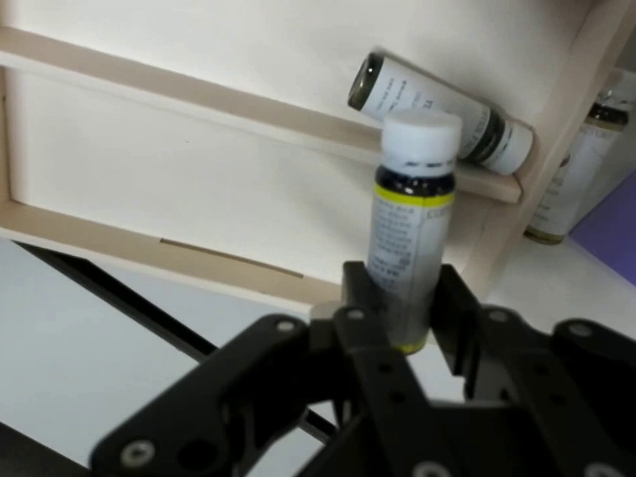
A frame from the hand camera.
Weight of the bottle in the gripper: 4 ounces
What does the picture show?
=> A black gripper holds a small white-capped bottle in front of a light wooden rack, with two similar bottles nearby.
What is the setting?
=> It is a light wooden rack or shelf by a pale surface.
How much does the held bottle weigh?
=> The held bottle weighs 4 ounces.
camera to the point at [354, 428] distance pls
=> about 8.9 centimeters
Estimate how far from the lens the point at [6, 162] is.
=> about 24.5 centimeters
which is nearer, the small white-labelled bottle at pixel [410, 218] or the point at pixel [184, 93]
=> the small white-labelled bottle
